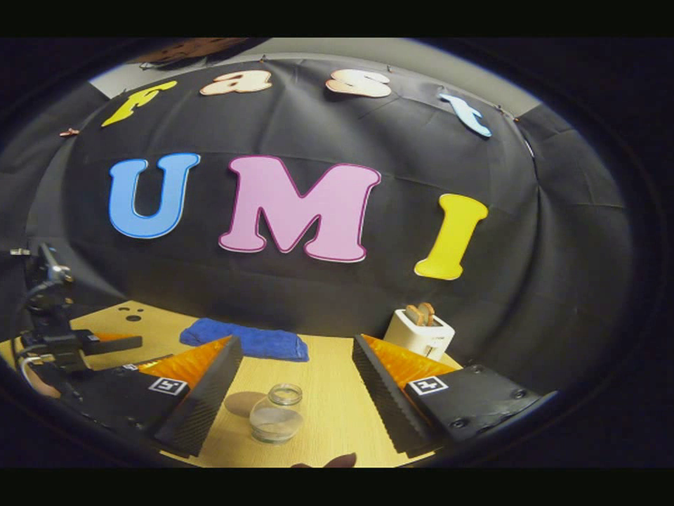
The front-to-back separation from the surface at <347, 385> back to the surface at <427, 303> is 21.6 cm.
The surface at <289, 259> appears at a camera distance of 59.5 cm.
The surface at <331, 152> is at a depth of 54.4 cm.
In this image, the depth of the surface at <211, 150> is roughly 49.5 cm.
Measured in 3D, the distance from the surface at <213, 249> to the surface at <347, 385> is 55.7 cm.
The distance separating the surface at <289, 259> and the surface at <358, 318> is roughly 30.7 cm.
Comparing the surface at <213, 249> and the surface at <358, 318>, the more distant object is the surface at <358, 318>.
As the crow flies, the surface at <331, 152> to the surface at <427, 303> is 59.9 cm.
